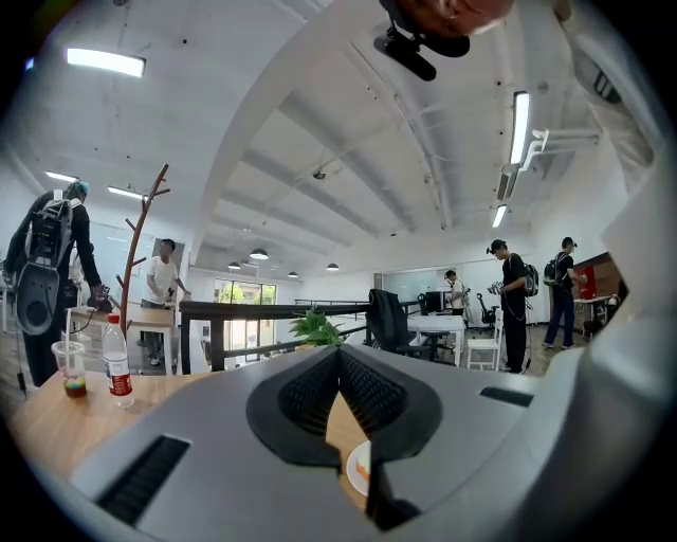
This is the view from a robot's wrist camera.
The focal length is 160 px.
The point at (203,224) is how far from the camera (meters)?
2.140 meters.
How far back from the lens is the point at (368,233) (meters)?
5.559 meters.
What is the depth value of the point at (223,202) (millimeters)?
3544 millimeters.
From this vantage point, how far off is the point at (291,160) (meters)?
2.719 meters.
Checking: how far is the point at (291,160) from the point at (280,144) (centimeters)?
41.7 centimeters.
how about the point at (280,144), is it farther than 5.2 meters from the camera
No.
